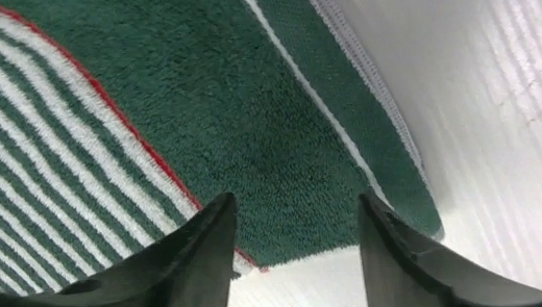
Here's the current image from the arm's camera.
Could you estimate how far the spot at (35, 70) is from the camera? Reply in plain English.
The camera sees the spot at (35, 70) at a depth of 176 millimetres.
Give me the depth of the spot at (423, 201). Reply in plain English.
The spot at (423, 201) sits 161 millimetres from the camera.
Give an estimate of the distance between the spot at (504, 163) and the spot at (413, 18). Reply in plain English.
The real-world distance between the spot at (504, 163) and the spot at (413, 18) is approximately 58 millimetres.
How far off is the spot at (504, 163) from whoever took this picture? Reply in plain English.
From where the picture was taken, the spot at (504, 163) is about 145 millimetres away.
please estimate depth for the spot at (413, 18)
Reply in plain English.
In camera coordinates, the spot at (413, 18) has a depth of 131 millimetres.
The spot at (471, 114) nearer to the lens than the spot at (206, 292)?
No
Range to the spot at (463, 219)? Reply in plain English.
The distance from the camera to the spot at (463, 219) comes out to 161 millimetres.
